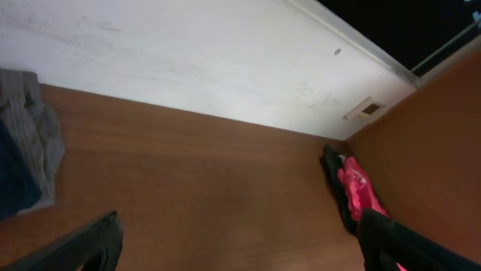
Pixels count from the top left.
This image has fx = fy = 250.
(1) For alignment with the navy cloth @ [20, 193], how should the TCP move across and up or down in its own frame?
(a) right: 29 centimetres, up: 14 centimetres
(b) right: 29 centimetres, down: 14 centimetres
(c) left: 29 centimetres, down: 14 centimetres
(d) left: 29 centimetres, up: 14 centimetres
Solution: c
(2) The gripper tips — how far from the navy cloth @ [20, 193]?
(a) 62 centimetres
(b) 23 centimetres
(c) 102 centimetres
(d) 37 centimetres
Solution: d
